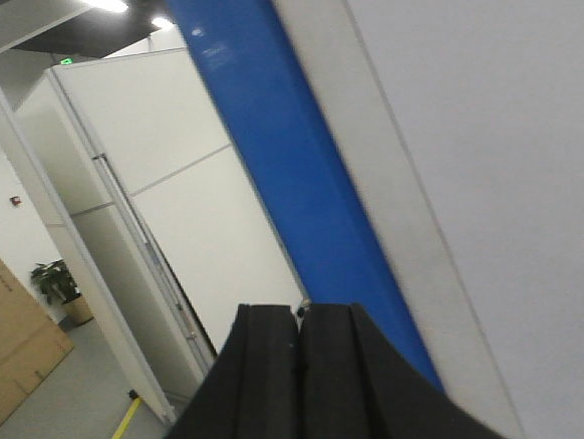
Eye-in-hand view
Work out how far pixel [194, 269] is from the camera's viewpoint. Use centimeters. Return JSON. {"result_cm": 243.0}
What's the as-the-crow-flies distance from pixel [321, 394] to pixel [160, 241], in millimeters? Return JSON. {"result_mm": 2296}
